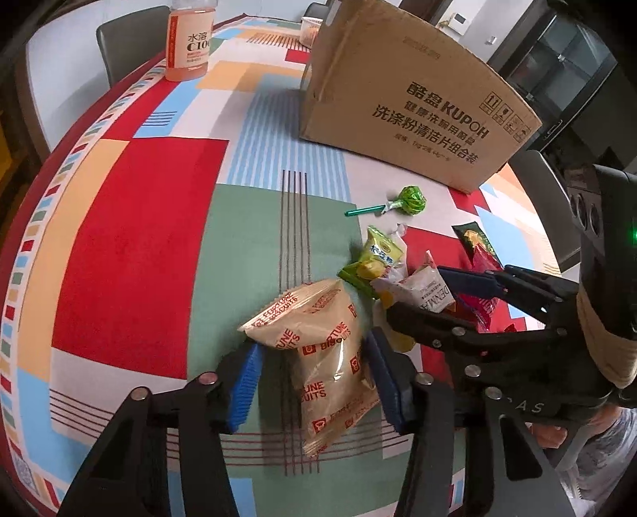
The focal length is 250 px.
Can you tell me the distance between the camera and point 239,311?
0.430 feet

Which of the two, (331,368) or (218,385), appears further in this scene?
(331,368)

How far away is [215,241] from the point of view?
14.4cm

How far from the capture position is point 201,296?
0.418ft

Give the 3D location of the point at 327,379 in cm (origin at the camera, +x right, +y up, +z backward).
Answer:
(0.5, -4.6, -9.6)

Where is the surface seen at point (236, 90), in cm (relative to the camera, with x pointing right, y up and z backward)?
(-9.6, 21.8, -22.7)

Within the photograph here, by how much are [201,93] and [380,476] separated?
0.395 meters

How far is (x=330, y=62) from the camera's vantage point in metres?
0.133

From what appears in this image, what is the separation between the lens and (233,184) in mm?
166

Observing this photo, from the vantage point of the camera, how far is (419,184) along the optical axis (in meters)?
0.240

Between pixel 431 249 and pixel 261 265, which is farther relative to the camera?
pixel 431 249

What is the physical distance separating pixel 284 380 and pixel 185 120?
242 mm

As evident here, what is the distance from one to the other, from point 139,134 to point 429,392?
27.9 centimetres

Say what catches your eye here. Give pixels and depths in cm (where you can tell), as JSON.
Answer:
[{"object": "tablecloth", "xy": [139, 238], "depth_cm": 12.7}, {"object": "orange drink bottle", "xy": [191, 40]}]

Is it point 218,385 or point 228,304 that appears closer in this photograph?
point 218,385

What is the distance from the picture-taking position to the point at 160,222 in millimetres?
136

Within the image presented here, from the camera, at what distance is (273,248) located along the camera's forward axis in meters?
0.154

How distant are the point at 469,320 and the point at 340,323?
5.35 inches
